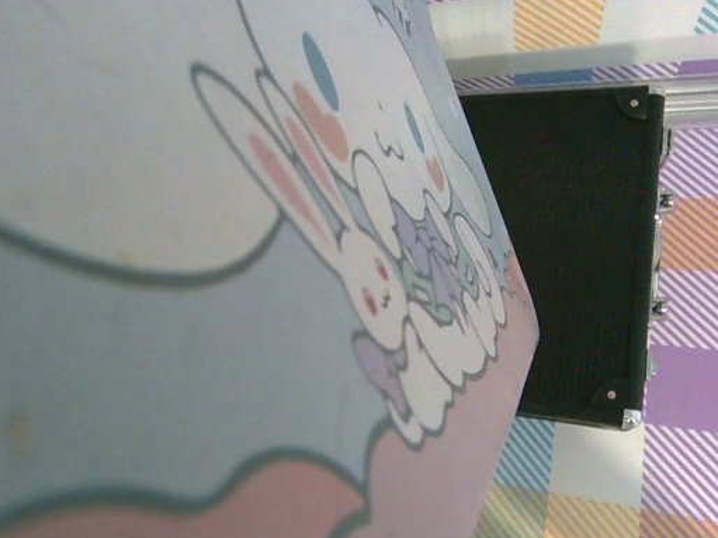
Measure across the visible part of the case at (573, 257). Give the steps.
Physical size ≈ 29.6 cm
Opposite edges: (564, 90), (582, 423)
Size in pixels = sqrt((582 - 564)^2 + (423 - 90)^2) = 333 px
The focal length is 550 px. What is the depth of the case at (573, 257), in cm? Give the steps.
Distance from the camera = focal length * physical size / size in pixels = 550 * 29.6 / 333 = 48.9 cm
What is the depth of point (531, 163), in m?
0.490
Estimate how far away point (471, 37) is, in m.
0.628
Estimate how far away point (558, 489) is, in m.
0.591
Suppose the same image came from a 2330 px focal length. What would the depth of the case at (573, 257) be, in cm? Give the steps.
Distance from the camera = focal length * physical size / size in pixels = 2330 * 29.6 / 333 = 207.1 cm
